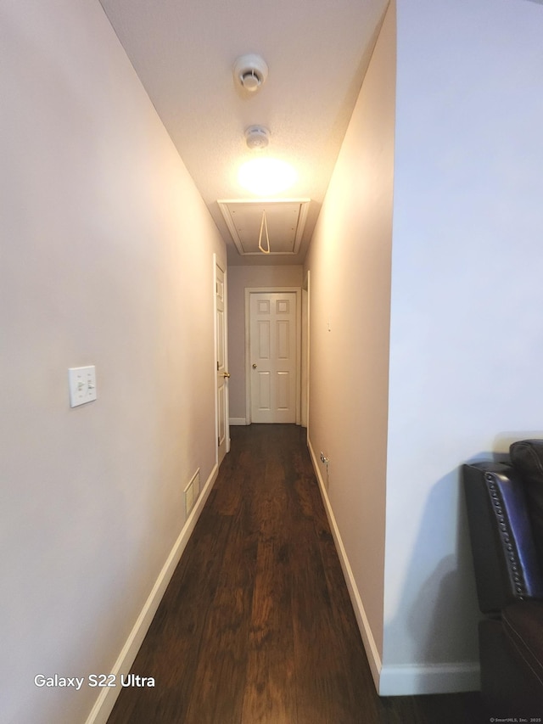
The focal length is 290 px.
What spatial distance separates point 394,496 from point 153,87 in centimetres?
194

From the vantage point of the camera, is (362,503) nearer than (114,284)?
No

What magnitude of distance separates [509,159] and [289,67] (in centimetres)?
92

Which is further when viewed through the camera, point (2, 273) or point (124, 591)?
point (124, 591)

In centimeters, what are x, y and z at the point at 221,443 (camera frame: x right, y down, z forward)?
(-53, 87, 306)

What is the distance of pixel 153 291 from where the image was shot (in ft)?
4.48

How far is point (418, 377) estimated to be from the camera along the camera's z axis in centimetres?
94

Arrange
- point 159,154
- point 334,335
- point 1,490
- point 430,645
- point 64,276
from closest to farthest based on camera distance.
point 1,490, point 64,276, point 430,645, point 159,154, point 334,335

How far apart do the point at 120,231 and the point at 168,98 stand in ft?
2.55

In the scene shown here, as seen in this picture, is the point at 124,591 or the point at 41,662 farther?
the point at 124,591

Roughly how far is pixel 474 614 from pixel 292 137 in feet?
7.42

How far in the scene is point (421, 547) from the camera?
0.97m

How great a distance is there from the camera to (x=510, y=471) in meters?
0.87

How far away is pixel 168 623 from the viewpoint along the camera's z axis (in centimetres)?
129

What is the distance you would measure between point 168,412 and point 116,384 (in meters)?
0.52

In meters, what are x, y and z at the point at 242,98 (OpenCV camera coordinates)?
(-0.13, -1.21, 1.31)

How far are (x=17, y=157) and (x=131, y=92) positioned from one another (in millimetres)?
811

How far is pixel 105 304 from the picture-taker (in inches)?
38.8

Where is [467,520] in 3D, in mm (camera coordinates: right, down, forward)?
(661, 534, 961)

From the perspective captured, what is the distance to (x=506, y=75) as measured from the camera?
0.89m

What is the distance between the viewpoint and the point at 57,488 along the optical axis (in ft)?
2.53

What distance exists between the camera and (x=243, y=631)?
124cm

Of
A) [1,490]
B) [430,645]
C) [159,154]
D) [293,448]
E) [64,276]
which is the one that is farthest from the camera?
[293,448]
